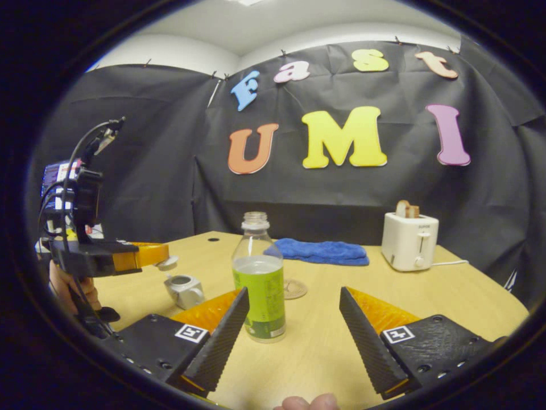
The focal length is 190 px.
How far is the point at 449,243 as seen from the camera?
0.433m

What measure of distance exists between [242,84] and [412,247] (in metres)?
1.594

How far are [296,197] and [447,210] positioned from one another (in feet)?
2.106

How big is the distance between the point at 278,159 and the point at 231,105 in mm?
759

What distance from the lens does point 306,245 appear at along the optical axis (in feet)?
2.122

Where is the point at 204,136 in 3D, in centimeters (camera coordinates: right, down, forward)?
(-54.3, -58.8, 125.3)

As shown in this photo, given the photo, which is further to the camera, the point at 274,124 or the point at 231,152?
the point at 231,152

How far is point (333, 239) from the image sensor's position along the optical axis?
2.387ft

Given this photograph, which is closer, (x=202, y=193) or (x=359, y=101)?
(x=359, y=101)

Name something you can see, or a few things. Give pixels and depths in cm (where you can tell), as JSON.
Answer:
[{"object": "light wooden table", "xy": [330, 341], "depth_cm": 17.8}, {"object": "pale teapot lid", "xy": [166, 262]}]

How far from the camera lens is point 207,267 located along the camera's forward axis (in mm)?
519

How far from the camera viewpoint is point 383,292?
0.292m

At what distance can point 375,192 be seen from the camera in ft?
2.012

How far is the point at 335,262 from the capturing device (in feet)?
1.637

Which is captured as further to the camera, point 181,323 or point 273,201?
point 273,201

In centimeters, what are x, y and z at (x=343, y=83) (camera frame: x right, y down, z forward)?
(33.9, -73.1, 70.8)

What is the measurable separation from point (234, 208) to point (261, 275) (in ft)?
2.823

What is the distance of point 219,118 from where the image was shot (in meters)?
1.206
